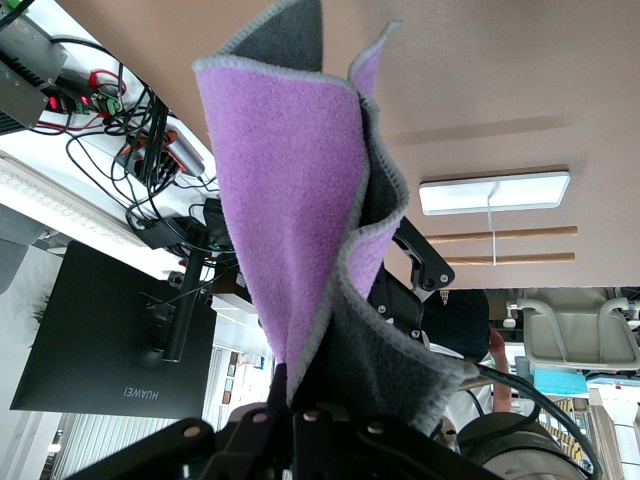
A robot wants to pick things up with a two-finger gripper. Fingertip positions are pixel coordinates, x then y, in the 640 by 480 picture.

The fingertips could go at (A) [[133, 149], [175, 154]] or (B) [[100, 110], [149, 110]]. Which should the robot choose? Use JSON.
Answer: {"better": "A", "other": "off_balance"}

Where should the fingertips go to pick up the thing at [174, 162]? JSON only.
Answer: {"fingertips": [[135, 162], [176, 192]]}

